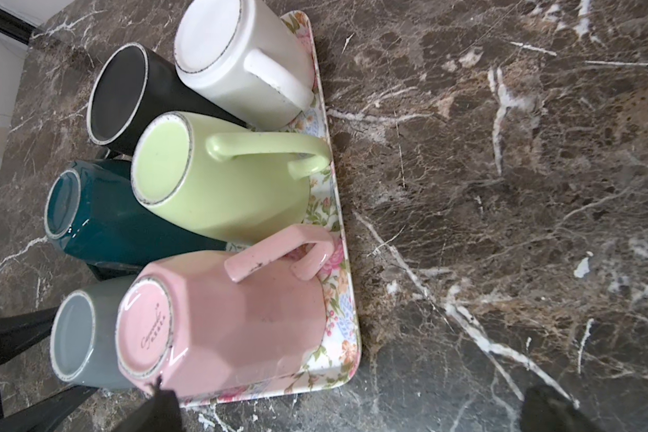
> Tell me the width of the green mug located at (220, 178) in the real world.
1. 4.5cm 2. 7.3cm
2. 7.3cm
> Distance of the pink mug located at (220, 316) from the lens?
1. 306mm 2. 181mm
2. 181mm
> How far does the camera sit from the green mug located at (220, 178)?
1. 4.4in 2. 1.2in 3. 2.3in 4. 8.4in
4. 8.4in
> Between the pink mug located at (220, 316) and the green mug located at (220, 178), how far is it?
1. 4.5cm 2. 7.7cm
2. 7.7cm
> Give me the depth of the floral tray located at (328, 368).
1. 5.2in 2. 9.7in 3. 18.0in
2. 9.7in
